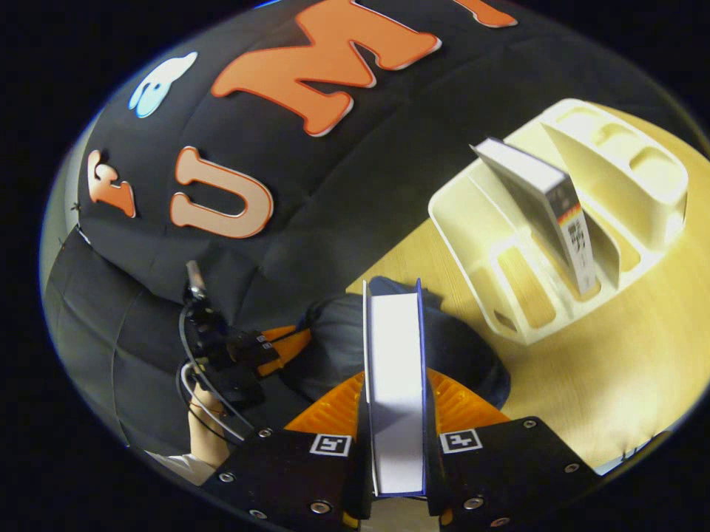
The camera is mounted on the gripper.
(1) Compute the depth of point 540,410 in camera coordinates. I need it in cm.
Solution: It's 21 cm away.
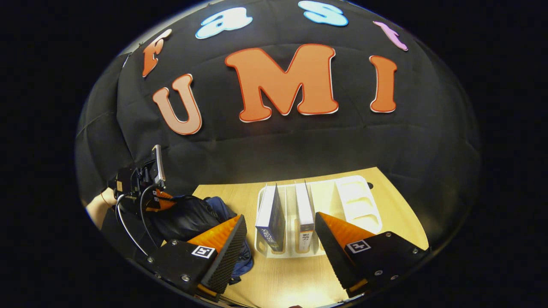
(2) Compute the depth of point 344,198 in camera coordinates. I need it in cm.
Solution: It's 35 cm away.
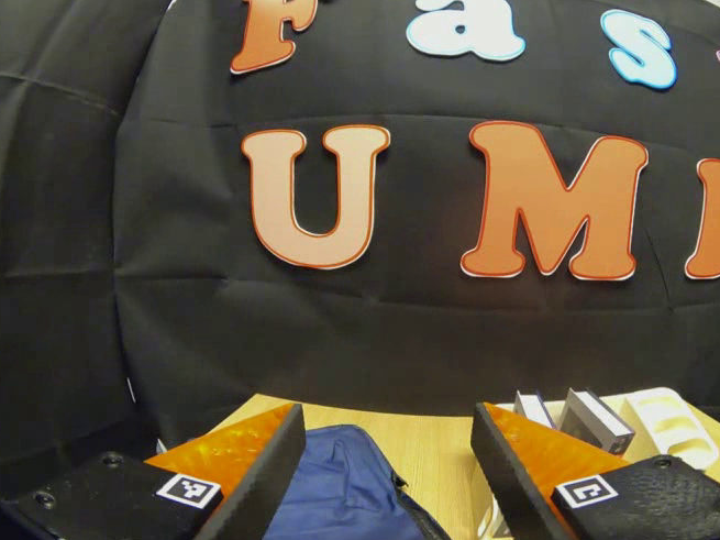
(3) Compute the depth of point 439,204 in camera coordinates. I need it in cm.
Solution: It's 63 cm away.
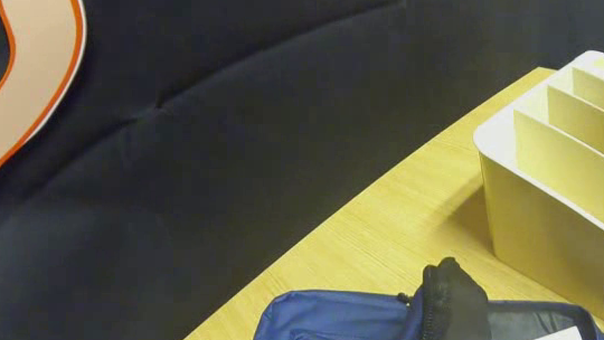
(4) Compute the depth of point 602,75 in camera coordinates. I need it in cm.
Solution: It's 36 cm away.
